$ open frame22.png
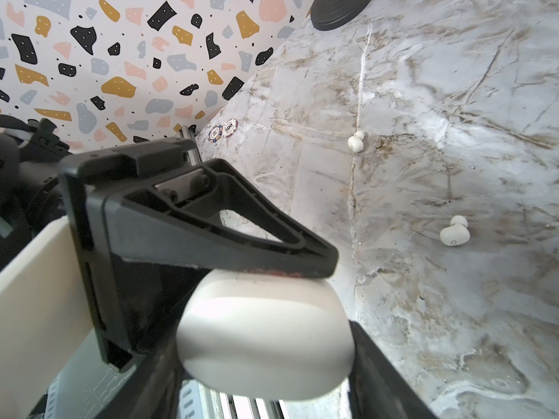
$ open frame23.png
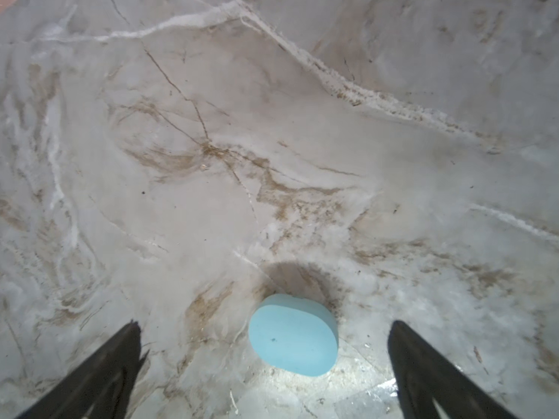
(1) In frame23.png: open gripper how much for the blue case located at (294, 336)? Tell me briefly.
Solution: Maybe 5.9 centimeters.
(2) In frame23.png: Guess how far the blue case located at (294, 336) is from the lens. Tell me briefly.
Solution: 16.3 centimeters, roughly.
